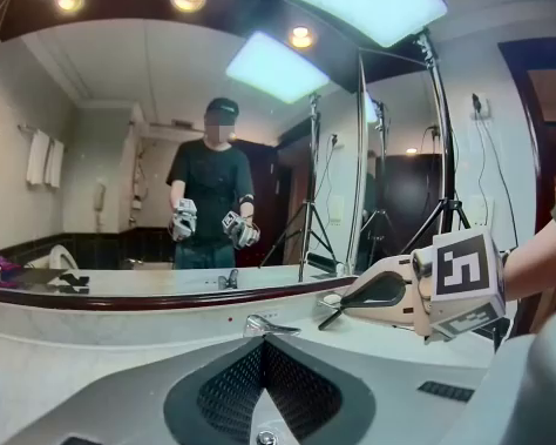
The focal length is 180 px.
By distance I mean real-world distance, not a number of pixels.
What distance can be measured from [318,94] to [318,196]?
612 millimetres

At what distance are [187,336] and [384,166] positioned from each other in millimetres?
1120

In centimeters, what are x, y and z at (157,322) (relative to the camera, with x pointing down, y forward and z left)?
(21.8, 30.3, 26.7)

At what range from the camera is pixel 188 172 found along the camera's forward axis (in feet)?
3.075

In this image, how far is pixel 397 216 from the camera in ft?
2.733

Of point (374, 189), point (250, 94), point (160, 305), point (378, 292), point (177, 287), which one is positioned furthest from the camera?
point (250, 94)

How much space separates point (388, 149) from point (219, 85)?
1.503 meters

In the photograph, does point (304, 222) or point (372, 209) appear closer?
point (304, 222)

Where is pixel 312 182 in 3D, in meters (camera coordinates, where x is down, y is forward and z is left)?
(-0.199, 0.877, -0.172)

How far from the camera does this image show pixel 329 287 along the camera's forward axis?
1.835ft

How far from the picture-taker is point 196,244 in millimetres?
984

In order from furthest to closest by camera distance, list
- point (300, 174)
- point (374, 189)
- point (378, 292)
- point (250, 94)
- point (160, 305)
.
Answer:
1. point (300, 174)
2. point (250, 94)
3. point (374, 189)
4. point (160, 305)
5. point (378, 292)

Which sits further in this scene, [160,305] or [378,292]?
[160,305]

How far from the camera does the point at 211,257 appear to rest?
1033 millimetres

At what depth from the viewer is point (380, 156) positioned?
0.895 metres

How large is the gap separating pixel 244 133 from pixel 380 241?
2.071 meters

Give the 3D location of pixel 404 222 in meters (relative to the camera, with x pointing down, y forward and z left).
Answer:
(-0.014, 0.809, -0.638)

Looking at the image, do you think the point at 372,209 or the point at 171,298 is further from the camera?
the point at 372,209

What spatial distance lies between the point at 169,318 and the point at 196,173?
33.13 inches

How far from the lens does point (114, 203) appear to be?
125.8 centimetres

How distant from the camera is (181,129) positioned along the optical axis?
1957mm

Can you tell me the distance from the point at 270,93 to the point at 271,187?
1.367 m

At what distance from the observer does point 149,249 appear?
6.226 ft
